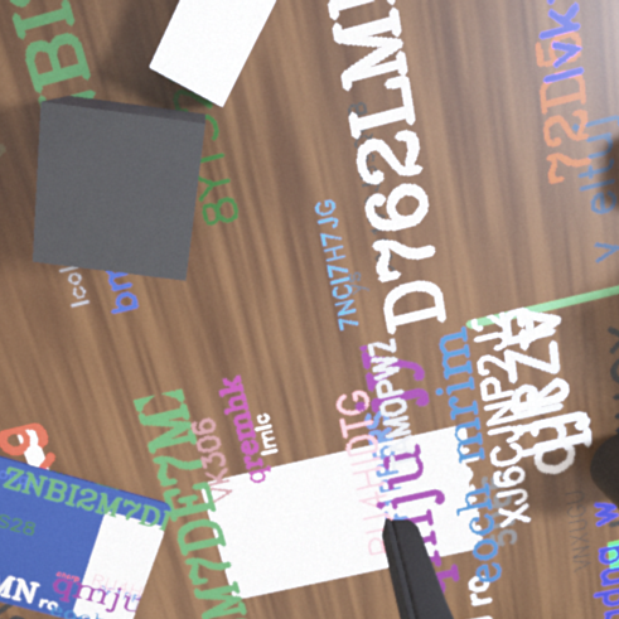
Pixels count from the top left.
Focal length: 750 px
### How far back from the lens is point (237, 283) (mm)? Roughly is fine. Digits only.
219

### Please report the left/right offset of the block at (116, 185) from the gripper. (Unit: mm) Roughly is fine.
11 to the left

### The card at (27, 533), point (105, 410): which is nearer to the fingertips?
point (105, 410)

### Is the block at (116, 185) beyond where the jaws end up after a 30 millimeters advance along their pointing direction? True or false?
true

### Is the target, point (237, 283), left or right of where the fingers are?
right

